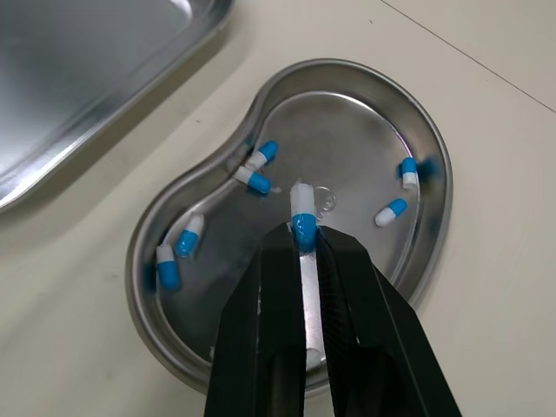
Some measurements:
Distance of the blue-white capsule @ (302, 207) from the lens? Report lengths in centimeters.
11.4 cm.
Looking at this photo, what's the depth of the dish floor @ (347, 131)? Report lengths in centimeters.
19.5 cm.
is the spot at (466, 55) closer than 50 cm to the camera
Return a boolean.
True
Need depth of the spot at (207, 109) from the camera. Report lengths in centimeters.
19.2 cm.
Along the viewing direction, how far away is the spot at (191, 341)? Report lengths in centimeters.
13.8 cm.
Estimate depth: the spot at (142, 136). Report lengths in centimeters.
17.6 cm.
From the spot at (191, 341), how far is the dish floor @ (347, 131)? Report lengths in centimeters.
13.7 cm.
What's the depth to the spot at (300, 76)? Report lengths in centimeters.
18.6 cm.
